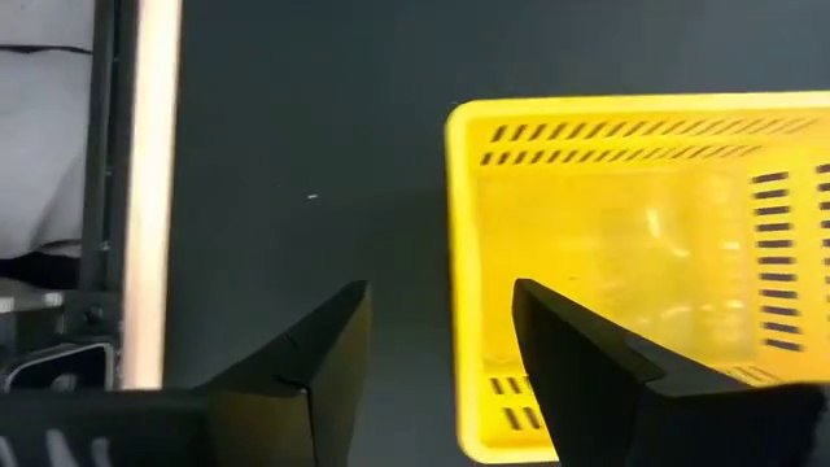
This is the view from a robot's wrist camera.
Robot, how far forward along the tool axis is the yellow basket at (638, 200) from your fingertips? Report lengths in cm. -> Looks like 8.3 cm.
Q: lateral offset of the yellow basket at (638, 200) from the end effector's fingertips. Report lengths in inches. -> Around 3.5 in right.
